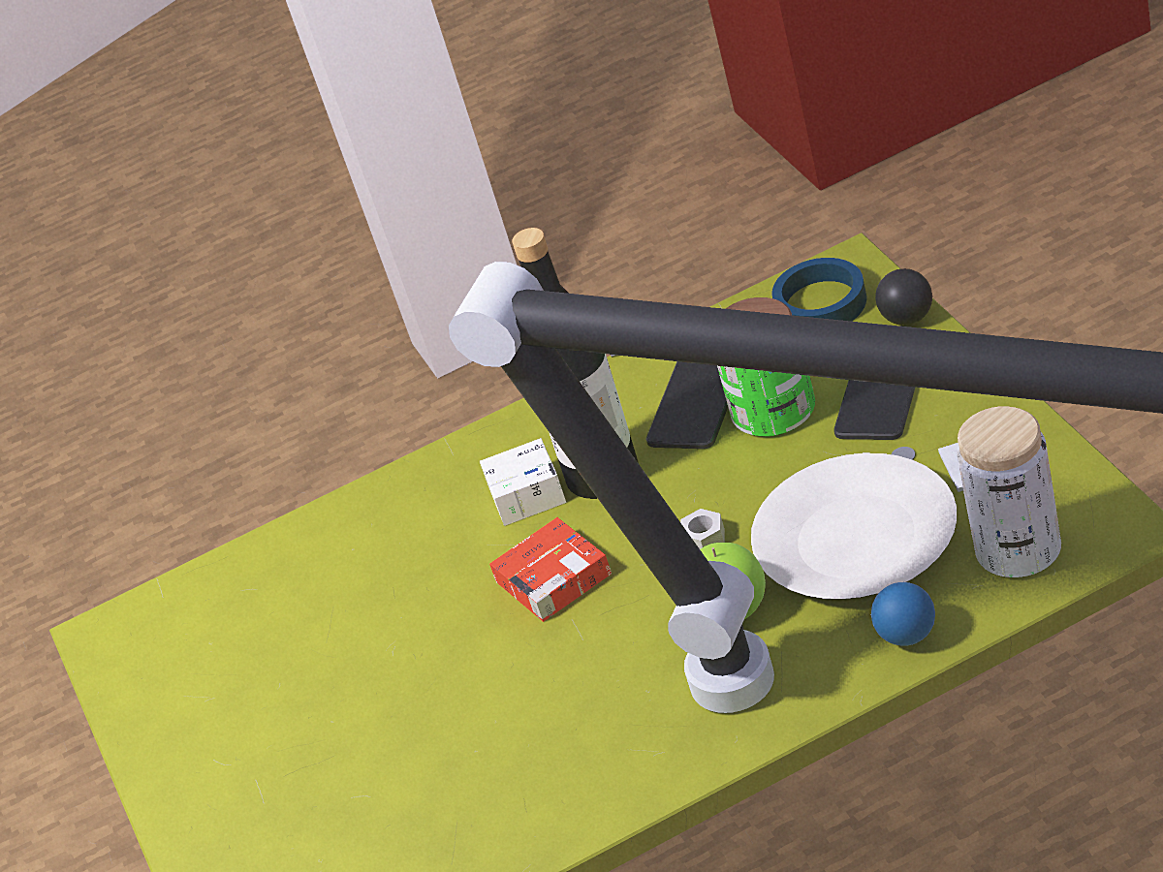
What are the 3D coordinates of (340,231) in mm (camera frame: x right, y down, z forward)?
(-412, -351, 4154)

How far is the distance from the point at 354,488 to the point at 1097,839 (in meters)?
0.983

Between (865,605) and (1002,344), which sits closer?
(1002,344)

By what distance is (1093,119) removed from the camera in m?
3.878

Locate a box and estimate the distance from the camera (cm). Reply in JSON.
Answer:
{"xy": [550, 569], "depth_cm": 232.1}

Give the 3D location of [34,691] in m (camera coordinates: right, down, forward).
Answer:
(-0.780, 0.364, 3.463)

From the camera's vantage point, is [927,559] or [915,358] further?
[927,559]

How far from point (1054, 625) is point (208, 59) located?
2922 millimetres

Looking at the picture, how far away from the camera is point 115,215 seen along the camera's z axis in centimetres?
436.4

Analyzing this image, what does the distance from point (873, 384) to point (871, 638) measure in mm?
342

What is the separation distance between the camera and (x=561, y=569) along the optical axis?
231.7cm

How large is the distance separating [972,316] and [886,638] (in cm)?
150.6

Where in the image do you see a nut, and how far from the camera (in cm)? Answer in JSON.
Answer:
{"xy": [706, 524], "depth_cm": 234.4}

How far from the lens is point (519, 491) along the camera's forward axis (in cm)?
240.4

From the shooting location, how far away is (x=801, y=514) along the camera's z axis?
232.5 centimetres

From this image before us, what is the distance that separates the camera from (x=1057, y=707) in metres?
2.991

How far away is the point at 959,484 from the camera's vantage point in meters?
2.306

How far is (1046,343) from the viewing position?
181.7 cm

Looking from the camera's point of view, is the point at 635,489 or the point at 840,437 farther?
the point at 840,437
